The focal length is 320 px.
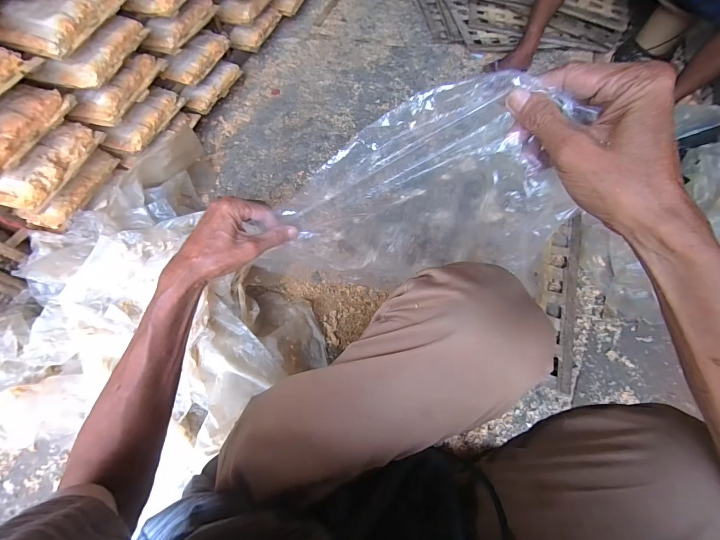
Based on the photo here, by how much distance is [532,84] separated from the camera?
9.24 inches

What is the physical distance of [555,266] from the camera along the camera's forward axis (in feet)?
2.791

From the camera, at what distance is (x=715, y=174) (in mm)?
779

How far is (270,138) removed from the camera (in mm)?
1016

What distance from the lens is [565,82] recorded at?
0.227 metres

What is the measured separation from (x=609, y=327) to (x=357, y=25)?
1.351m

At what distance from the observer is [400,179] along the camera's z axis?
1.062ft

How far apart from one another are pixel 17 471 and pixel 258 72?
49.28 inches

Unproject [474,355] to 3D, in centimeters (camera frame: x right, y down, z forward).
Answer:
(8.1, 6.1, 22.9)

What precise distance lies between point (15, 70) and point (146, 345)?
0.581m

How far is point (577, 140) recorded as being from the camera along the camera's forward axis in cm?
21.4

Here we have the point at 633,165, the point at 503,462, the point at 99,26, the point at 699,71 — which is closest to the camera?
the point at 633,165

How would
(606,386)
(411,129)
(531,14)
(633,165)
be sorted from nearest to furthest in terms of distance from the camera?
(633,165) < (411,129) < (606,386) < (531,14)

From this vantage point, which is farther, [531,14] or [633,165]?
[531,14]

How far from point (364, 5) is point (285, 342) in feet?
4.524

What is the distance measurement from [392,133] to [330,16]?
1320 mm

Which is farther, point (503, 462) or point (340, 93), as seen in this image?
point (340, 93)

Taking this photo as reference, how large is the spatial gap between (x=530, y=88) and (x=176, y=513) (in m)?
0.550

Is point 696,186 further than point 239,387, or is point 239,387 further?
point 696,186

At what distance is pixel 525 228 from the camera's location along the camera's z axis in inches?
11.58

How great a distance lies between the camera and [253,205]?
1.293 feet

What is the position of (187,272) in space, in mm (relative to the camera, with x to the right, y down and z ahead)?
(-191, 2, 353)

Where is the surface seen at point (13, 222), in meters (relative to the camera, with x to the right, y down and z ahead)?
(-0.719, -0.098, 0.661)
